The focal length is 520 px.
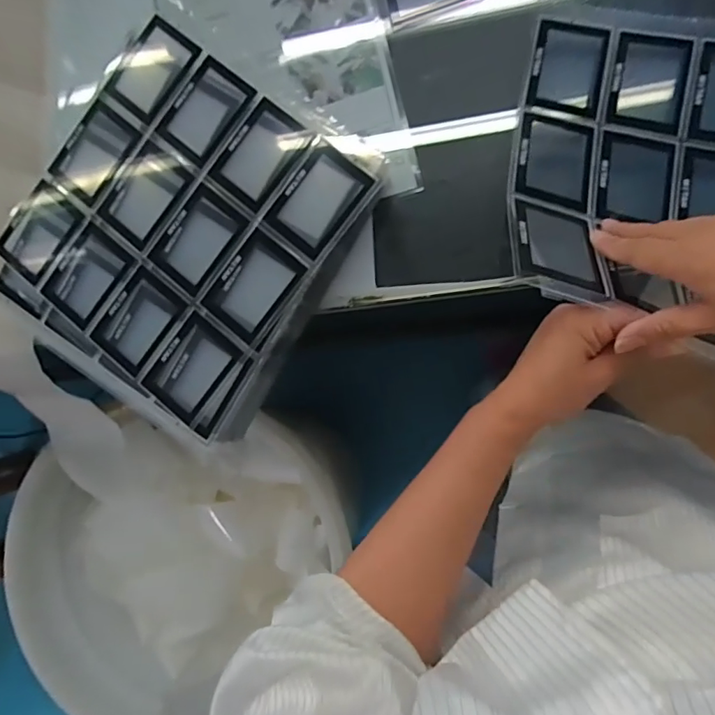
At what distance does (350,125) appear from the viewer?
0.511m

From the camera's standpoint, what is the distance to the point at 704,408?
763mm

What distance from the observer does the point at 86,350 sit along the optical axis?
1.603 feet

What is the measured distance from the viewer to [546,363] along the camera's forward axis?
1.196 feet

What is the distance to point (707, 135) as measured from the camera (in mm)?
436

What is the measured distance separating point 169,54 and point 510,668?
1.770ft

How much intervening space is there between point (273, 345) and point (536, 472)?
291 millimetres

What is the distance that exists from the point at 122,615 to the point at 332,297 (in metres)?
0.742

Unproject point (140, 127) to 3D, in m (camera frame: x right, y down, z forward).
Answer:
(-0.198, -0.210, 0.485)

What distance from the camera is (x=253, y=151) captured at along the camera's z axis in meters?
0.466

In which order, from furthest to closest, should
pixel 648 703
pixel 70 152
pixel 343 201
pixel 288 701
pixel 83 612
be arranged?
pixel 83 612
pixel 70 152
pixel 343 201
pixel 288 701
pixel 648 703

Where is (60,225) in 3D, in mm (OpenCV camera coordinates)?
(-279, -124, 497)

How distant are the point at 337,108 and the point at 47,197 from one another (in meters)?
0.287

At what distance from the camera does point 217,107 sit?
47.3 cm

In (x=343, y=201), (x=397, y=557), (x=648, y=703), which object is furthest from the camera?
(x=343, y=201)

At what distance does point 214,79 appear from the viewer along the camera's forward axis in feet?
1.556

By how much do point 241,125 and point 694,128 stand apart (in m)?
0.383

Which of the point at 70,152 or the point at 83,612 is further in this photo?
the point at 83,612

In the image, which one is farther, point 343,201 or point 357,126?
point 357,126

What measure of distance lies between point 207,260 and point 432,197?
21.9cm

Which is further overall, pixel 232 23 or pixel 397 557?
pixel 232 23

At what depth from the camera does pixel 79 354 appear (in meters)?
0.491

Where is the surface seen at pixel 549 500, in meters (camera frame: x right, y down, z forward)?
(0.173, 0.129, 0.469)
